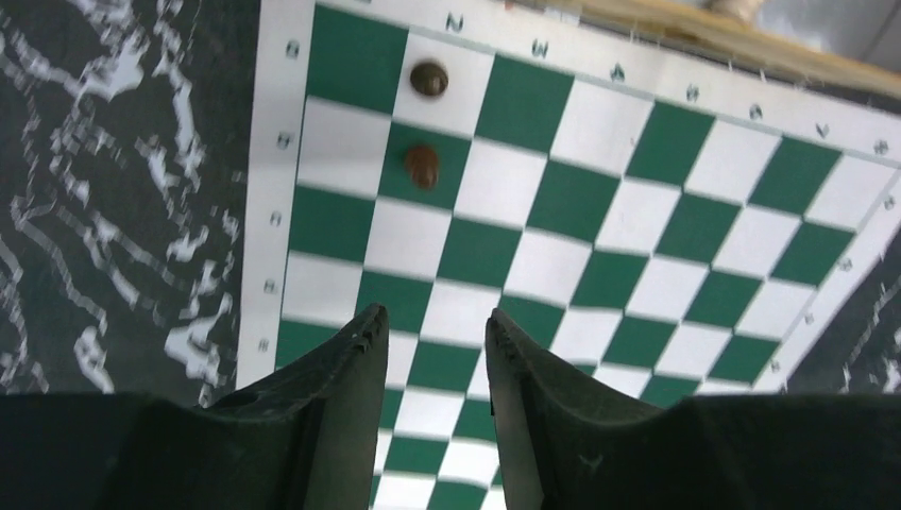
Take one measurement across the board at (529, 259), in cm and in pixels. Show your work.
True size ≈ 33.9 cm
Opposite edges: (246, 243), (860, 279)
Size in the image = sqrt((860 - 246)^2 + (279 - 243)^2) = 615 px
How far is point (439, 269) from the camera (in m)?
0.234
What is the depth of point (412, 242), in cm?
22.7
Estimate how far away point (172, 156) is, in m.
0.199
